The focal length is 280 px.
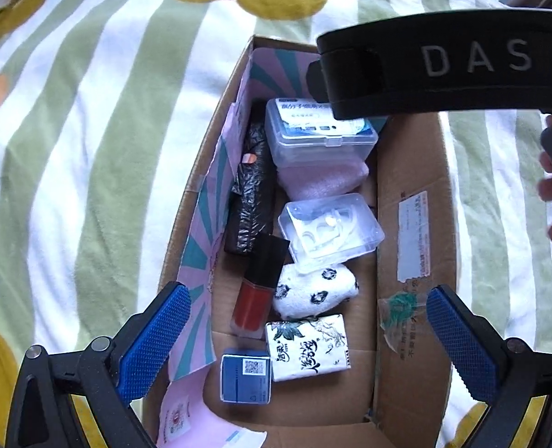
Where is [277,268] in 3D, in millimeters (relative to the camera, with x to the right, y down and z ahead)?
(1, 33, 208)

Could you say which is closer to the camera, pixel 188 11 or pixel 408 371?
pixel 408 371

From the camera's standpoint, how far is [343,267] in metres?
0.224

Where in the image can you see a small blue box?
(246, 376)

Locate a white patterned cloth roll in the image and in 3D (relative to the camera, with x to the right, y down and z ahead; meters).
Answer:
(314, 292), at (0.029, 0.052, 0.207)

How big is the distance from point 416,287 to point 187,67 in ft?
1.066

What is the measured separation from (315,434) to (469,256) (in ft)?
0.801

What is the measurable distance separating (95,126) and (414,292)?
0.357 meters

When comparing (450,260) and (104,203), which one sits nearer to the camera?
(450,260)

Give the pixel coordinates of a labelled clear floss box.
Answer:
(319, 136)

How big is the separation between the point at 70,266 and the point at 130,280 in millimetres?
76

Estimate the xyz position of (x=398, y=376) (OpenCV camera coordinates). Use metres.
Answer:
(0.093, 0.122, 0.183)

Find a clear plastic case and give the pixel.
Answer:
(332, 228)

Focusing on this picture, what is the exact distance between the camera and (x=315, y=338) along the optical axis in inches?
7.91

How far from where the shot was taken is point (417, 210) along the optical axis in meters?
0.200

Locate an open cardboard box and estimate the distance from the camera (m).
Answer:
[415,246], 0.197 m

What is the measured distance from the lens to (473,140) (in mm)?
299

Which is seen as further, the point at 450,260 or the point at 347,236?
the point at 347,236

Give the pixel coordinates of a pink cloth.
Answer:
[323, 182]

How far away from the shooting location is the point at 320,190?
241 millimetres

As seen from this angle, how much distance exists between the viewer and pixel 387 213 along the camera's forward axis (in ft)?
0.787

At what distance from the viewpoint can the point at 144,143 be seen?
260 mm

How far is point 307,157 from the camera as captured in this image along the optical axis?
9.08 inches
